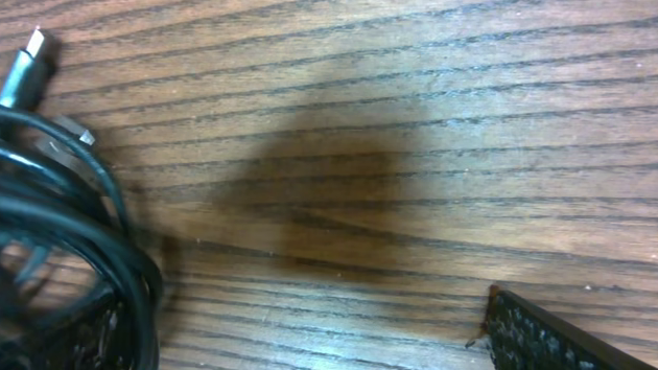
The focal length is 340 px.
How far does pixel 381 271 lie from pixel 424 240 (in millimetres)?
16

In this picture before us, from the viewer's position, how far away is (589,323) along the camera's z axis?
9.6cm

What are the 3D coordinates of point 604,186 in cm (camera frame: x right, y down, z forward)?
(7.5, 0.0, 9.2)

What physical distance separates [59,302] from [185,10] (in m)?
0.107

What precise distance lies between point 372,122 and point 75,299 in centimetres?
11.6

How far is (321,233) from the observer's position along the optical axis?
4.03 inches

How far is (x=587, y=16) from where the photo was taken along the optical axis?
8.8 cm

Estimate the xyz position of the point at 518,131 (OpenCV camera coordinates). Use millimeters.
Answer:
(52, -15, 93)

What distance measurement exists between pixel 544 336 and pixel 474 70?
2.64 inches

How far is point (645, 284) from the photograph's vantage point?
3.66 inches

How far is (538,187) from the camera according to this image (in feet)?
0.307

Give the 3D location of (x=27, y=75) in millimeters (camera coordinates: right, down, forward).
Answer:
(-95, -34, 104)

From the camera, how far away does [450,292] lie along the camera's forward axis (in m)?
0.099

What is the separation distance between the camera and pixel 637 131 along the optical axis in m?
0.089

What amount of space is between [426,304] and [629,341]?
0.183 ft

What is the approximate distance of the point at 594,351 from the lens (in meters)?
0.062

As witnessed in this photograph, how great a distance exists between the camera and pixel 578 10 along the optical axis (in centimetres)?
8.8

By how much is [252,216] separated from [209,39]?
0.180 ft
